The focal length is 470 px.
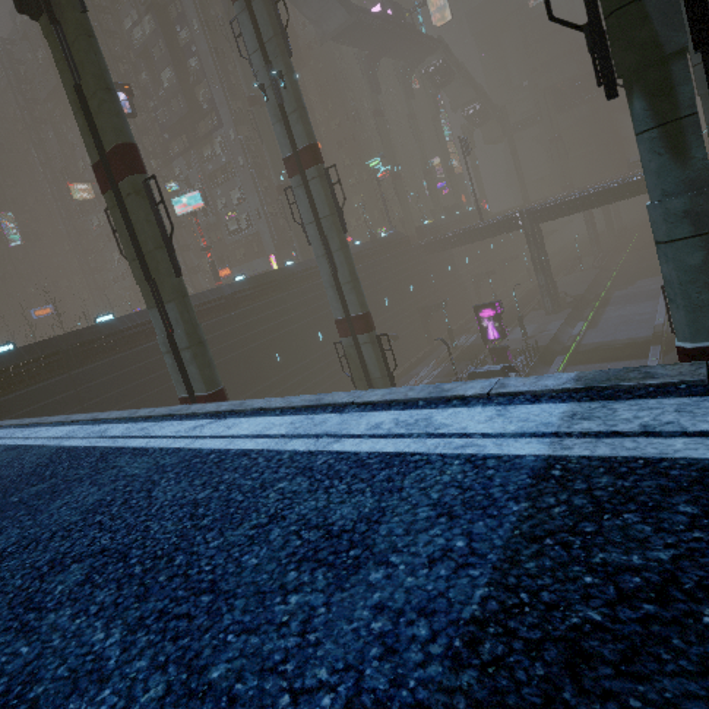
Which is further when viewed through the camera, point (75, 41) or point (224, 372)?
point (224, 372)

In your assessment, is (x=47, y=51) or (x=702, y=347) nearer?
(x=702, y=347)

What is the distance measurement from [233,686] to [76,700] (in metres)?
0.67

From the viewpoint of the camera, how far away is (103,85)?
14350 millimetres

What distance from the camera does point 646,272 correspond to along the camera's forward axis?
212 ft

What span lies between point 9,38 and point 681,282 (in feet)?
306

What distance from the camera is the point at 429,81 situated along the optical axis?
73.6 meters

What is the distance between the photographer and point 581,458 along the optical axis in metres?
2.38

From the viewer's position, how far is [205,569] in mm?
2385

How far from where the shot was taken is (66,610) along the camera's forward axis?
2388mm

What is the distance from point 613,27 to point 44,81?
81997mm

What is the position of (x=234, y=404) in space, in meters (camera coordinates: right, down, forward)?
(-1.43, 0.57, 5.47)

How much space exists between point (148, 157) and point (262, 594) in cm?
6405

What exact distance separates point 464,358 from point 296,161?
29.8 metres

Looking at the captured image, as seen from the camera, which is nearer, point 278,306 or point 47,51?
point 278,306

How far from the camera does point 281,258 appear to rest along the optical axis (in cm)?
5482

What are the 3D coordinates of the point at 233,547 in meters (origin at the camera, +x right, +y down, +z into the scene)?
(-0.65, 1.01, 2.51)

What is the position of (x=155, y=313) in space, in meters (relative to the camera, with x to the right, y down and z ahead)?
(-7.40, -1.55, 16.75)

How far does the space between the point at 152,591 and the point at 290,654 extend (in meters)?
0.99

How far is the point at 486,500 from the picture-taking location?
2270mm

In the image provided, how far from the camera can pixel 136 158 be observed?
15.0 metres

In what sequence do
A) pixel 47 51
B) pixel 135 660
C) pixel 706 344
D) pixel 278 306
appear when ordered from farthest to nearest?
pixel 47 51 → pixel 278 306 → pixel 706 344 → pixel 135 660

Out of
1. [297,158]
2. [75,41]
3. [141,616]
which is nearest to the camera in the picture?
[141,616]
